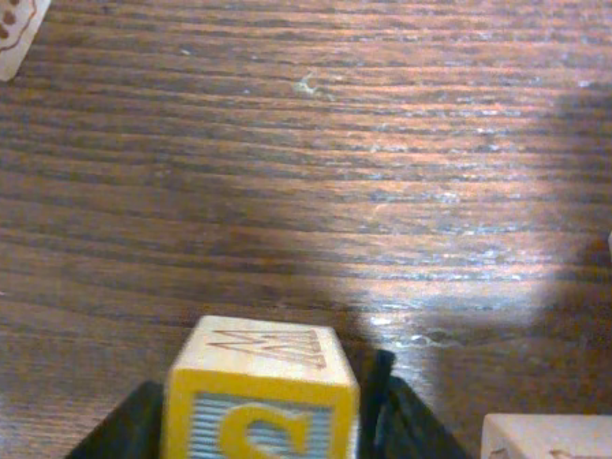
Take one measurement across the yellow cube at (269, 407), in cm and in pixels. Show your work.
Real span ~ 3.0 cm
Edges: (165, 402), (355, 412)
Span in pixels = sqrt((355 - 165)**2 + (412 - 402)**2) = 190 px
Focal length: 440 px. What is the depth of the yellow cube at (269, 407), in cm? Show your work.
Depth = focal length * real span / span in pixels = 440 * 3.0 / 190 = 6.9 cm
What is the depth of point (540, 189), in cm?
9.3
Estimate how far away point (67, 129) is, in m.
0.098
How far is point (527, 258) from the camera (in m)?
0.095
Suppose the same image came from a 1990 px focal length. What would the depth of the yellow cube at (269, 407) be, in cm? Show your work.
Depth = focal length * real span / span in pixels = 1990 * 3.0 / 190 = 31.4 cm
